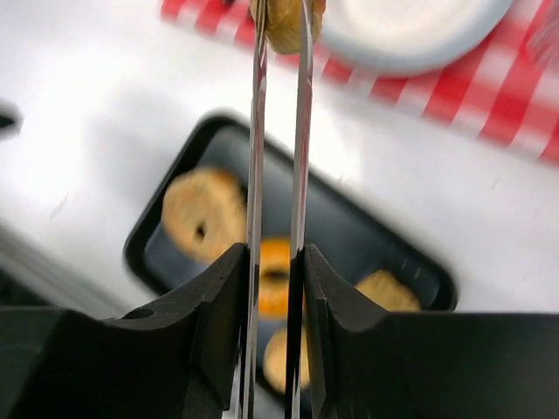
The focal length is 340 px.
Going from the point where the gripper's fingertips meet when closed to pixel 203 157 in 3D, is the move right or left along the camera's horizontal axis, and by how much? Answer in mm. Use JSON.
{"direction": "left", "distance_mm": 97}

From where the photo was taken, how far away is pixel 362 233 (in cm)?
37.5

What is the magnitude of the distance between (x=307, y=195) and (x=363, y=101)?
11.8 centimetres

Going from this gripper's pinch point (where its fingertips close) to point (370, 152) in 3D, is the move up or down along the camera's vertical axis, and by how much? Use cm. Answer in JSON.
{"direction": "up", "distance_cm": 7.8}

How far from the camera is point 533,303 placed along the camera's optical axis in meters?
0.34

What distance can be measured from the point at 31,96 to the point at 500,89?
597mm

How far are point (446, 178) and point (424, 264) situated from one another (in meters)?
0.09

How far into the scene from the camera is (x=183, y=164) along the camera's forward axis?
1.357ft

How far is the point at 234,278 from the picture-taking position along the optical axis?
0.355 ft

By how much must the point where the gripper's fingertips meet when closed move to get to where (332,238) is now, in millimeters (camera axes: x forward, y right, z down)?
(235, 56, 16)

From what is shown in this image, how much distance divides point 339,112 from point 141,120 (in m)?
0.25

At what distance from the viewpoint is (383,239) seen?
0.37 meters

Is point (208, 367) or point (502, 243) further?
point (502, 243)

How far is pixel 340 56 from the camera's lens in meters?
0.33

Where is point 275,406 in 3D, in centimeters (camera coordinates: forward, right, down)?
(39.1, -1.4, 22.9)

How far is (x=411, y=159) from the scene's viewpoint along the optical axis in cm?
36.1

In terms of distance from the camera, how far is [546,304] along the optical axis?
33.4 centimetres

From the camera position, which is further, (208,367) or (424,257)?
(424,257)

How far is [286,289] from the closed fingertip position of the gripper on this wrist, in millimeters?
231

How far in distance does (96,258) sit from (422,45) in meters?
0.47

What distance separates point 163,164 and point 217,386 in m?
0.39

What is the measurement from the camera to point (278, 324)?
401 mm

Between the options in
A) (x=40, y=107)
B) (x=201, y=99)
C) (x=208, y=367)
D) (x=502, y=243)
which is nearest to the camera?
(x=208, y=367)

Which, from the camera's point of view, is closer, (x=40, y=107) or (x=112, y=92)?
(x=112, y=92)

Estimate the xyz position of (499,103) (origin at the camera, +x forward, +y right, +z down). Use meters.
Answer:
(0.329, 0.206, -0.101)

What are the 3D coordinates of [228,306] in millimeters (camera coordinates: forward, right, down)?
(97, -17, 28)

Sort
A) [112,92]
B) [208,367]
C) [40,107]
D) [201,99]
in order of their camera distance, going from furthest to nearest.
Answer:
1. [40,107]
2. [112,92]
3. [201,99]
4. [208,367]
